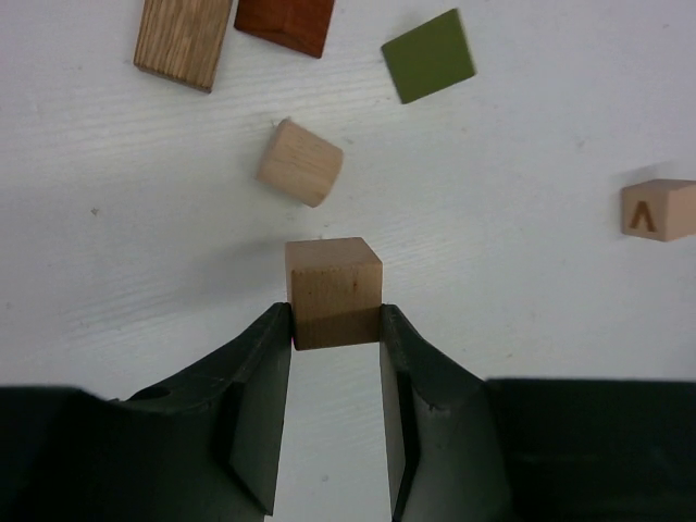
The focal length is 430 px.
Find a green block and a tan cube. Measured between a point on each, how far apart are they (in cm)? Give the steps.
Green block: pixel (429, 59), depth ~ 19.0 cm
Tan cube: pixel (334, 274), depth ~ 13.2 cm
Difference in the image plane ~ 10.4 cm
Depth difference = 19.0 - 13.2 = 5.8 cm
Straight-line distance = sqrt(difference in the image plane**2 + depth difference**2) = sqrt(10.4**2 + 5.8**2) = 11.9 cm
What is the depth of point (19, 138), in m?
0.165
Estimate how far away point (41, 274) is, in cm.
17.8
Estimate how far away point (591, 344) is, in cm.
28.1
